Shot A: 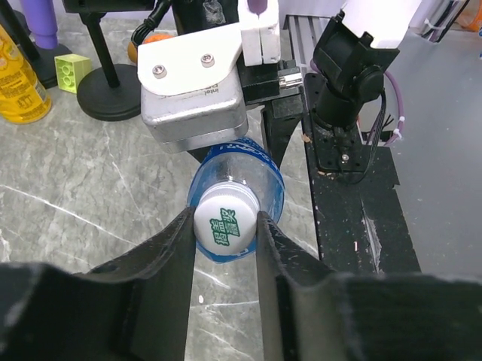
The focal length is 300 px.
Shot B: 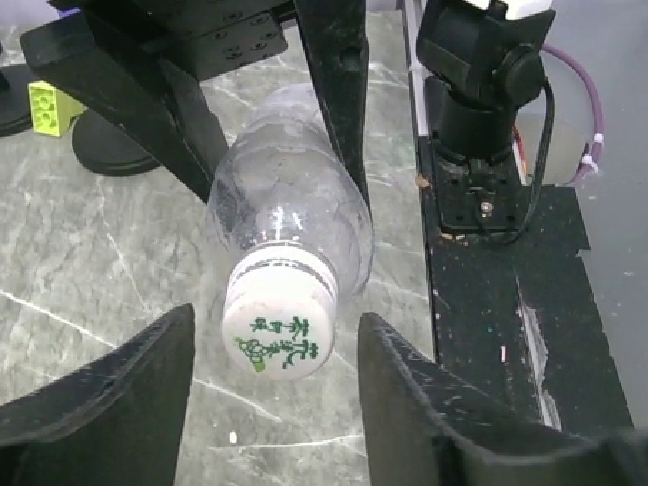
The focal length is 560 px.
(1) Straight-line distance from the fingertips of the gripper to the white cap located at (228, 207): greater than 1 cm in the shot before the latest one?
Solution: yes
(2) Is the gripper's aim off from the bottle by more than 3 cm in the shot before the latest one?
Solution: no
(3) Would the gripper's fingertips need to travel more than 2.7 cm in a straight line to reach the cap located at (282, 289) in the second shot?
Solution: no
